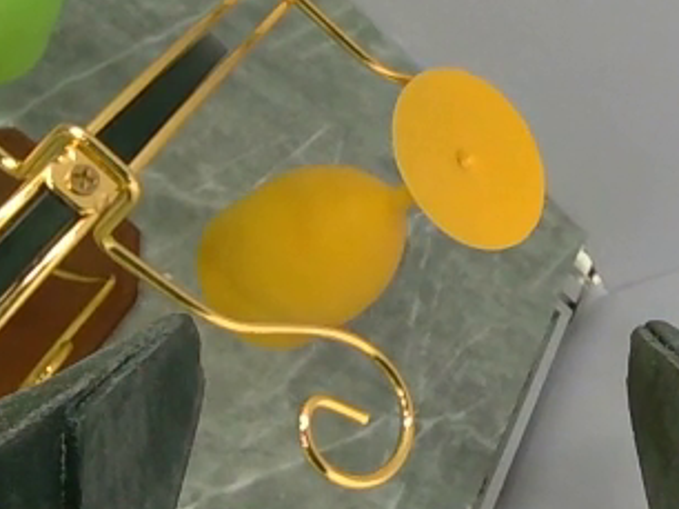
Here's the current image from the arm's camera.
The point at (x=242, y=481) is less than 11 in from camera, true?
no
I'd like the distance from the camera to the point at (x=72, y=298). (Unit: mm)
503 mm from the camera.
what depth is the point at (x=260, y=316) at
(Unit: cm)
Close to 42 cm.
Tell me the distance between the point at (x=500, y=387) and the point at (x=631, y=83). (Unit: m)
0.24 m or so.
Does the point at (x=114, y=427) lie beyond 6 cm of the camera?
yes
